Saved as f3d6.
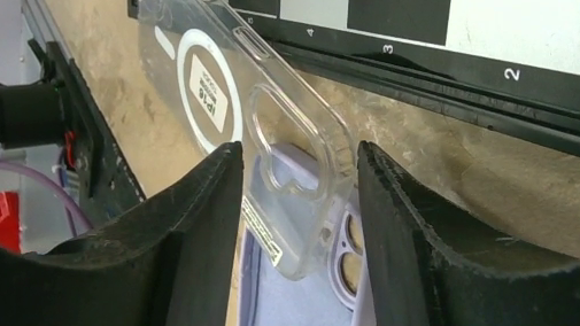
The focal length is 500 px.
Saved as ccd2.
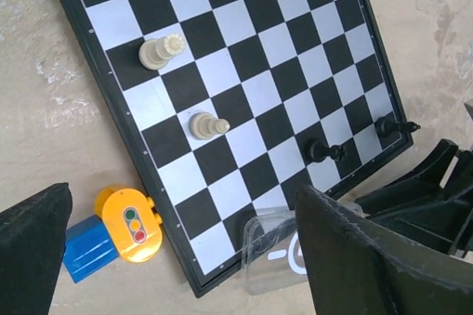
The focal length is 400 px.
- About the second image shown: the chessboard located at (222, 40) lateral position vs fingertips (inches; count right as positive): 1.0
